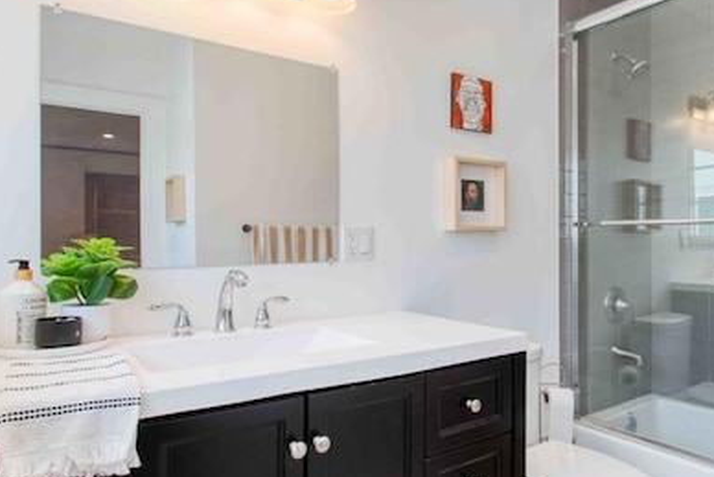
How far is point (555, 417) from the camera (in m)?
1.921
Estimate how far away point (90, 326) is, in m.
1.163
